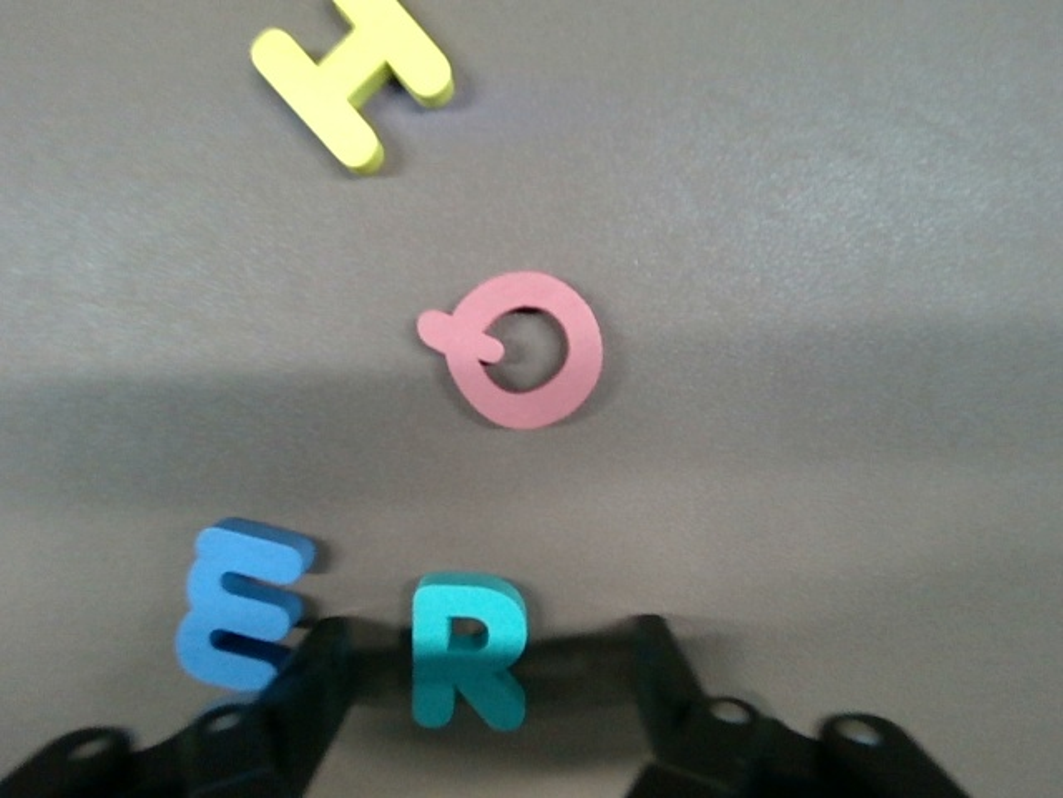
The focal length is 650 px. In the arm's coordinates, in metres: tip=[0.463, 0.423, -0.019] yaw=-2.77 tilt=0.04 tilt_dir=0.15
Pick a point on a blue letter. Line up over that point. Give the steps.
Blue letter: pixel (452, 664)
Where the gripper would land: (492, 635)
Offset right in the image ≈ -0.007 m
Offset up in the image ≈ 0.005 m, after correcting for the viewing angle (in raw pixels, the point is below the landing spot)
Image right, in the arm's axes = (cos(yaw), sin(yaw)) = (cos(-2.77), sin(-2.77)) = (-0.932, -0.363)
Image up, in the arm's axes = (-sin(yaw), cos(yaw)) = (0.363, -0.932)
Move = offset right · image right + offset up · image up = -0.007 · (-0.932, -0.363) + 0.005 · (0.363, -0.932) = (0.008, -0.002) m
Target = tip + move = (0.463, 0.423) + (0.008, -0.002) = (0.471, 0.421) m
Length of the move = √(0.008² + (-0.002)²) = 0.008 m
Lined up before the move (within 0.02 m)? 0.008 < 0.02, so yes
